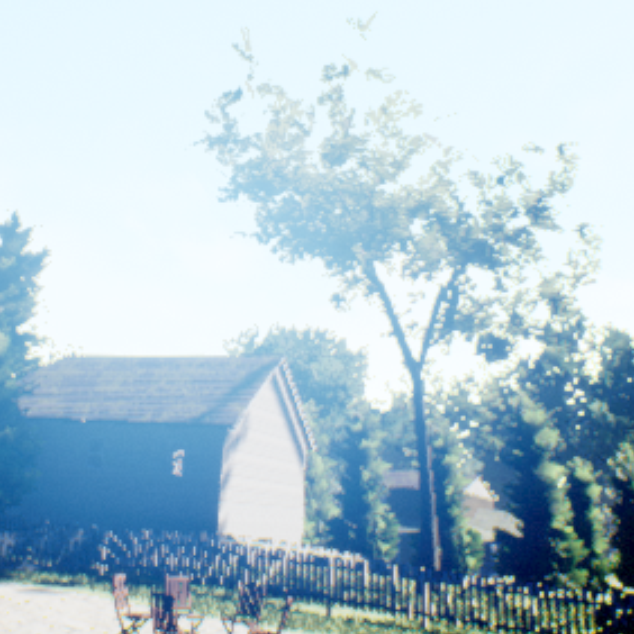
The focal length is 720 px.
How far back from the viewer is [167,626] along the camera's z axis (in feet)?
40.7

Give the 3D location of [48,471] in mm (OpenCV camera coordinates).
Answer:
(-14745, 8118, 39143)

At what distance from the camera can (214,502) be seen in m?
35.3

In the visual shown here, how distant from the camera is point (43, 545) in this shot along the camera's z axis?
78.4ft

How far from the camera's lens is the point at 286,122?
3183 cm

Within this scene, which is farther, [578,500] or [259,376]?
[578,500]

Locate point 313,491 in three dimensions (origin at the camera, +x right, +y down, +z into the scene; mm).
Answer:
(-1088, 16446, 75920)

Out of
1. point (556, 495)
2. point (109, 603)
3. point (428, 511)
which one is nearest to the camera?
point (109, 603)

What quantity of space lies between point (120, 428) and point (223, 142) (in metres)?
16.2

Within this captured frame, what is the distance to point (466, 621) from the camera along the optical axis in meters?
21.0

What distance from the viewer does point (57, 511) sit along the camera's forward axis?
38331 millimetres

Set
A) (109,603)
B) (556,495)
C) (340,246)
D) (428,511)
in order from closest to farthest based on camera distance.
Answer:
(109,603) < (428,511) < (340,246) < (556,495)

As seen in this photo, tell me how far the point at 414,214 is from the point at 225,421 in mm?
13350

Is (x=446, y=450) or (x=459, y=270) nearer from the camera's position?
(x=459, y=270)

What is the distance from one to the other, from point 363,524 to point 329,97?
1294 inches

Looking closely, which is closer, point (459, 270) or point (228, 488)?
point (459, 270)

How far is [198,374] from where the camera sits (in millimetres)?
41082

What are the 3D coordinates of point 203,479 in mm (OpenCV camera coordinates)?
(-5715, 7492, 35791)

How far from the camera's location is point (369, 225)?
29657 millimetres

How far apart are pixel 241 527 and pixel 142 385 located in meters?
9.49

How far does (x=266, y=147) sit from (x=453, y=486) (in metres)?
25.9

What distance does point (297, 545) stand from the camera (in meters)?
39.1

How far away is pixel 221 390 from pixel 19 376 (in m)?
14.2
